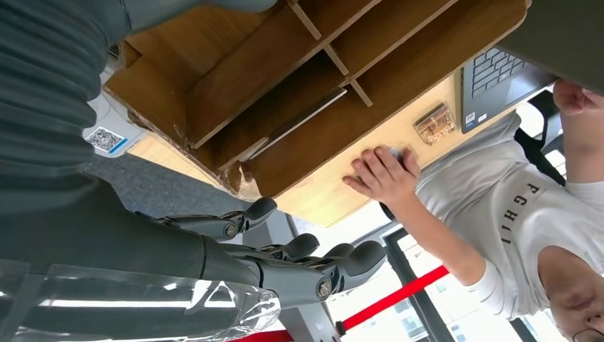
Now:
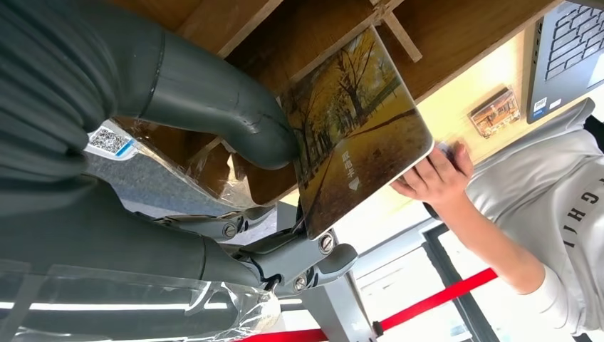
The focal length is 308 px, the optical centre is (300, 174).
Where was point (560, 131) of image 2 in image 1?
[494, 141]
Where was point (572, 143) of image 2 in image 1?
[504, 151]
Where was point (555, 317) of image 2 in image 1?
[494, 304]
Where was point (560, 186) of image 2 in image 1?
[496, 189]
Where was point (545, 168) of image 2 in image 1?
[483, 173]
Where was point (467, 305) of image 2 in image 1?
[422, 302]
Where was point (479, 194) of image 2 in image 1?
[430, 197]
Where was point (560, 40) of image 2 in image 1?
[479, 67]
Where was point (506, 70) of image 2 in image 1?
[441, 89]
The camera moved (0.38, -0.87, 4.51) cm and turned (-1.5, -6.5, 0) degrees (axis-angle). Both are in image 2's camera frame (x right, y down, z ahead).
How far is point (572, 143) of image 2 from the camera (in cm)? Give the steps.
Match in image 1: (504, 151)
Lens distortion: small
Without the rotation = (504, 151) rotated by (1.5, 6.5, 0) degrees = (559, 140)
Shift in x = 559 - 572 = -13 px
Pixels from centre = 559 - 300 = 259 px
Depth = (focal length × move right - pixels from centre × move ahead) / shift = (308 × 0.38 - 259 × 4.51) / (-13) = (117.04 - 1168.09) / (-13) = -1051.05 / (-13) = 80.8 cm
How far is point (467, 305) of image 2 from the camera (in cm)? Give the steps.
Match in image 1: (422, 302)
Lens distortion: small
Without the rotation = (422, 302) rotated by (1.5, 6.5, 0) degrees = (463, 299)
Shift in y = 299 - 305 = -6 px, too small to triangulate
Depth by eye ≈ 289.7 cm
